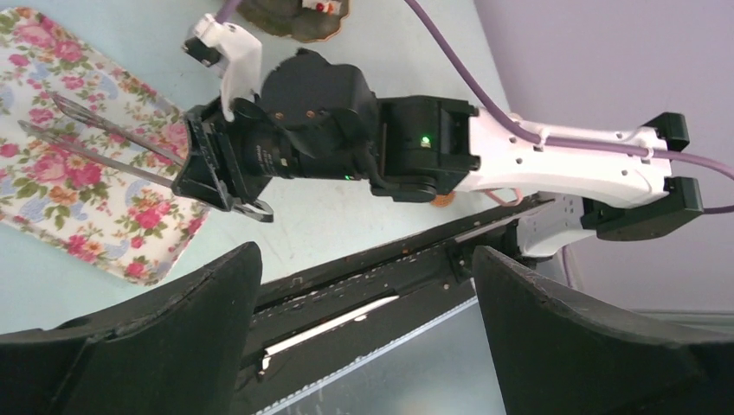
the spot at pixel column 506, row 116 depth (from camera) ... 30.3 centimeters
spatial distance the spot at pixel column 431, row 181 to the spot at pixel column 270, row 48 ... 42.7 centimeters
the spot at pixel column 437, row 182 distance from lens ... 30.5 centimeters
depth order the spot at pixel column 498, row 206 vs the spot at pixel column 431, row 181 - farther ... the spot at pixel column 498, row 206
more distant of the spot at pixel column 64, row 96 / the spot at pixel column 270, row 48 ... the spot at pixel column 270, row 48
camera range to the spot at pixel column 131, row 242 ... 43.1 centimeters
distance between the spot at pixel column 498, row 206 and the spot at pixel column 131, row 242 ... 67.5 centimeters
